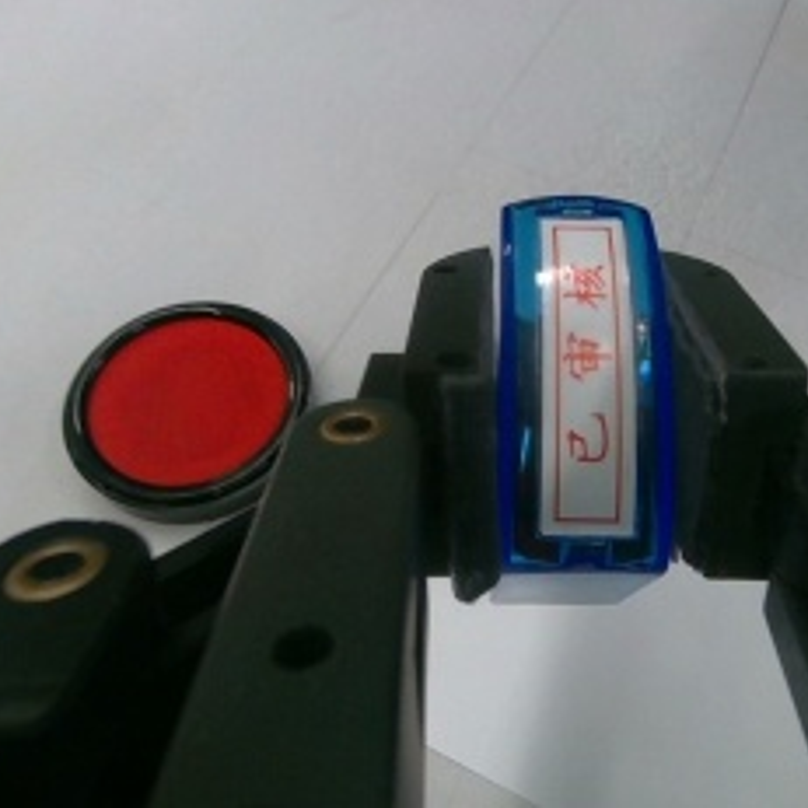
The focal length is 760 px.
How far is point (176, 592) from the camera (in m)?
0.070
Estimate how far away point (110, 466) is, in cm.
20.7
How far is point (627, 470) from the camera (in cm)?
9.5
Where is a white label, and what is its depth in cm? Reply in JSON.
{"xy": [585, 505], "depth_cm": 9.6}
